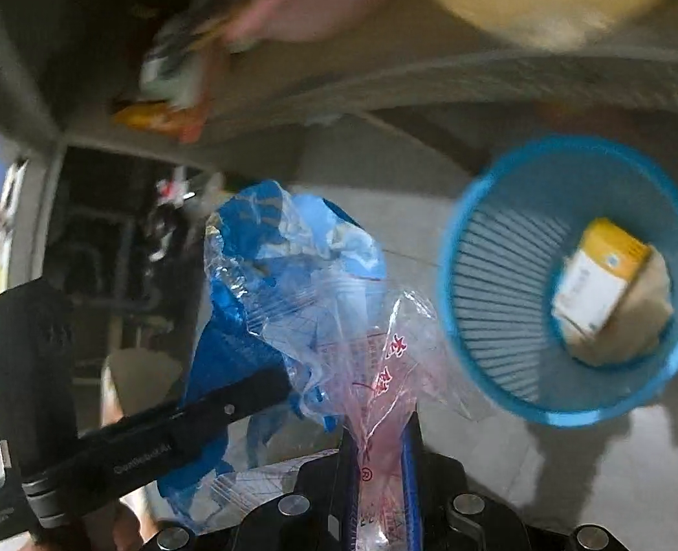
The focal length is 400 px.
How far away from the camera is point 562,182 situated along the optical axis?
347mm

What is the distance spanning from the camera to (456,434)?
22.32 inches

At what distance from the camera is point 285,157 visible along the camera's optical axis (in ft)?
3.549

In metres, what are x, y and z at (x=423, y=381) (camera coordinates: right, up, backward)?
(0.024, -0.030, -0.108)

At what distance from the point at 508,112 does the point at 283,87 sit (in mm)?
388

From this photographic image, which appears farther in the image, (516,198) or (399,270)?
(399,270)

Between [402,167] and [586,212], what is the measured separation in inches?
16.89

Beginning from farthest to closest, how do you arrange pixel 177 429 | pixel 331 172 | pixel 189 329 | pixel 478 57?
1. pixel 189 329
2. pixel 331 172
3. pixel 478 57
4. pixel 177 429

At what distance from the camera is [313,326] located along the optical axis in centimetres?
14.1

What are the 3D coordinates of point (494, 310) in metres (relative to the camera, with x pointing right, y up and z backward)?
(0.161, -0.034, -0.388)

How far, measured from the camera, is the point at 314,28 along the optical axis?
0.318 meters

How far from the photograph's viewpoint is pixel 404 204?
736 mm

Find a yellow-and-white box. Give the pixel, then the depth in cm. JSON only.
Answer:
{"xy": [601, 274], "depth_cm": 36.5}

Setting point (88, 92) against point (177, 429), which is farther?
point (88, 92)

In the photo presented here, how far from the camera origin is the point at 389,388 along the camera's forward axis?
0.376 feet

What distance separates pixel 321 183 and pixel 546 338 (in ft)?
2.289

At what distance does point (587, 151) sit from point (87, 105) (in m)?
0.987

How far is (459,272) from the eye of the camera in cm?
37.6
